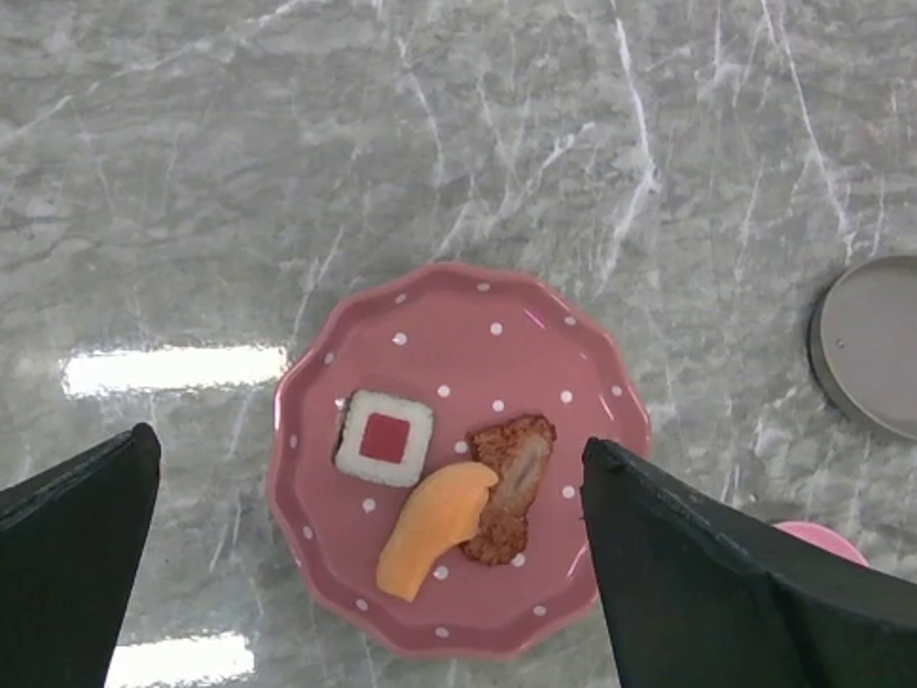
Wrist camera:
Robot, is the white roll slice @ 385,436 under 50 cm from your finger tips?
Yes

